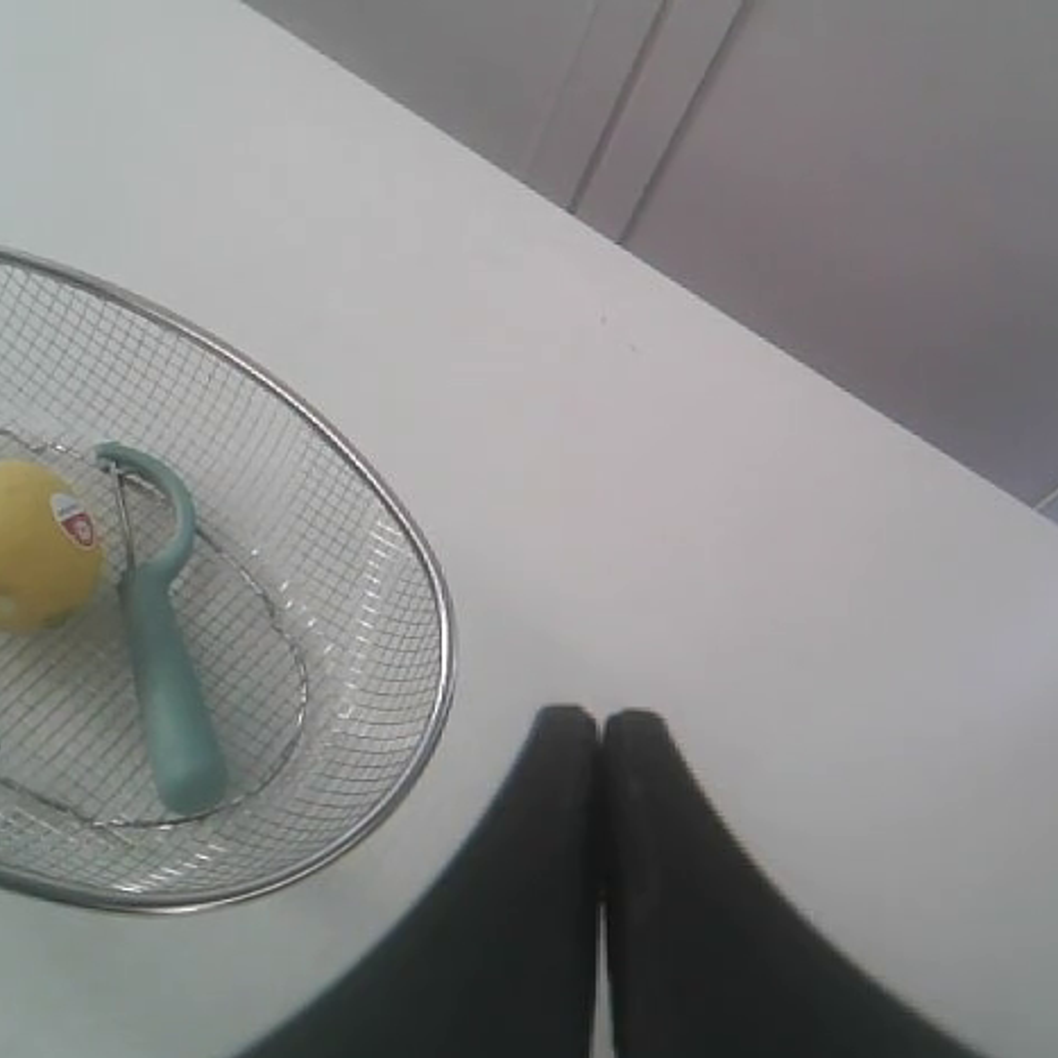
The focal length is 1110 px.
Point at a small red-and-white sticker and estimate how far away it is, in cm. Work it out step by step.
Location: (75, 519)
Edge pixels: (54, 493), (92, 544)
Size in pixels = √((92 - 54)² + (544 - 493)²) = 64 px
Actual size ≈ 2.3 cm
Distance = focal length × actual size / size in pixels = 1110 × 2.3 / 64 = 39.9 cm
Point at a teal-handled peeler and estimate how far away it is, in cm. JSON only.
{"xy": [191, 771], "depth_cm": 41.6}
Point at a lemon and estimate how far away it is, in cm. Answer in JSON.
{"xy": [10, 549], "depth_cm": 40.2}
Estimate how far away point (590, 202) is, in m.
1.214
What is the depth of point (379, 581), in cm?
46.6
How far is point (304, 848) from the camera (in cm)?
38.4
